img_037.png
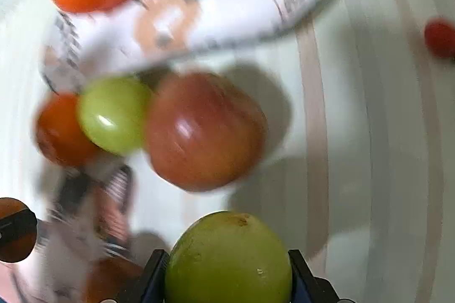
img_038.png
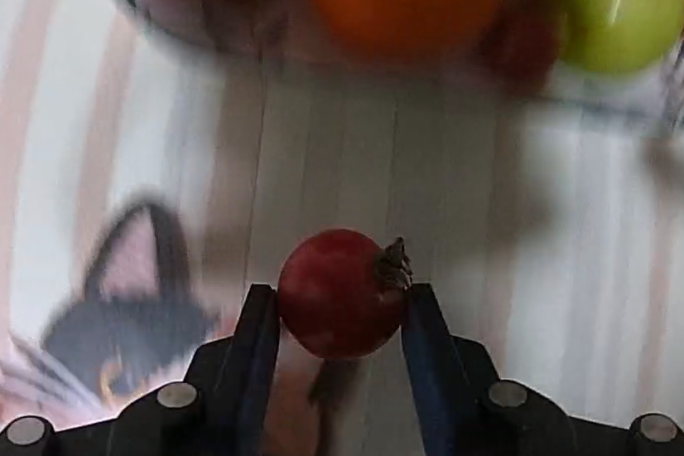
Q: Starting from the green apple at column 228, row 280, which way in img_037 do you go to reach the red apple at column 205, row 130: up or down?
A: up
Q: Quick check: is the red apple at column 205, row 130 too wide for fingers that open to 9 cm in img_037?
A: no
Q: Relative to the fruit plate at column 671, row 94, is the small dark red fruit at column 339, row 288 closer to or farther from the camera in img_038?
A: closer
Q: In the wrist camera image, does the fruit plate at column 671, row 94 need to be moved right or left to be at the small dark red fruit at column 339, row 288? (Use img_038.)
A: left
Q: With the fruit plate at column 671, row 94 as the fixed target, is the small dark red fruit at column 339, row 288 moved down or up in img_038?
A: up
